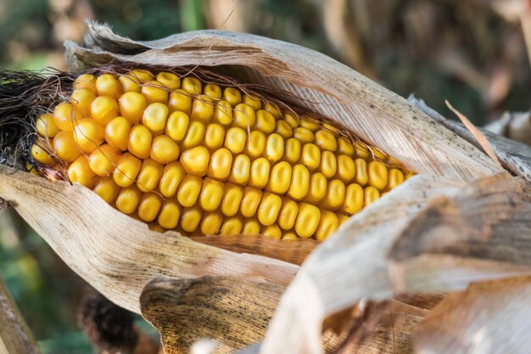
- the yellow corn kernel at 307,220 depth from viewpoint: 264 mm.
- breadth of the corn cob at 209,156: 45 mm.
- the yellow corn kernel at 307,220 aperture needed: 7 mm.
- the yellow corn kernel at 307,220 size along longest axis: 11 mm.
